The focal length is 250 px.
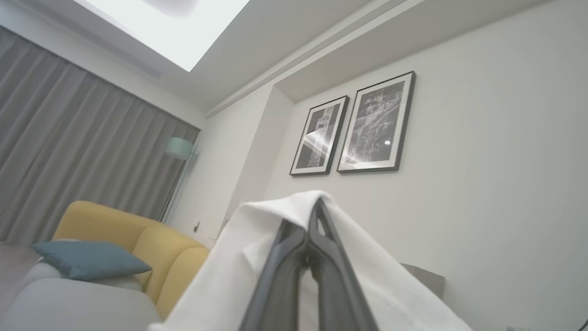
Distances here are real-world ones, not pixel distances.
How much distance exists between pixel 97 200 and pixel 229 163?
1.963 metres

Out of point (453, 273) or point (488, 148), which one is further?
point (488, 148)

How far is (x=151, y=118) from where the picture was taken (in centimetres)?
355.0

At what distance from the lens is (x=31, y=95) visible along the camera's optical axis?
280.5cm

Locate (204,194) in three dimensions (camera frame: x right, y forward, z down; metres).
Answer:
(-0.896, 2.571, 0.292)

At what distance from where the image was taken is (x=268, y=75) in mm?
2499

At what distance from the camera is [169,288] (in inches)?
54.76

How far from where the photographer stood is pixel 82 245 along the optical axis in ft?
4.989

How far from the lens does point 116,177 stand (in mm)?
3229

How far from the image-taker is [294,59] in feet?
7.131

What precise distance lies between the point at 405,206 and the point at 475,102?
0.585 m

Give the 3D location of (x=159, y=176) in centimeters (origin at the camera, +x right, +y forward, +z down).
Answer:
(-183.7, 353.4, 15.6)

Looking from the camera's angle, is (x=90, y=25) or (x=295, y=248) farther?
(x=90, y=25)

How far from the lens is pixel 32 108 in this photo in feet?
9.194

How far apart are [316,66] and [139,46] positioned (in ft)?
7.075

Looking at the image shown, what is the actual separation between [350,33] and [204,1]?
1250 mm

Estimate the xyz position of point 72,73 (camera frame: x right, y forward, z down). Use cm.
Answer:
(-261.8, 305.7, -109.0)

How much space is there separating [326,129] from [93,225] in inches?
91.21

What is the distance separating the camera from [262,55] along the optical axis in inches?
96.22

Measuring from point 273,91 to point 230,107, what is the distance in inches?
39.65

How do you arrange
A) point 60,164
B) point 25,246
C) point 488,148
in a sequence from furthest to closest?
point 60,164, point 25,246, point 488,148

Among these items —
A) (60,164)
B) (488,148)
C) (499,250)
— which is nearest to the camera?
(499,250)

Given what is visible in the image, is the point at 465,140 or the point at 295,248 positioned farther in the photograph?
the point at 465,140
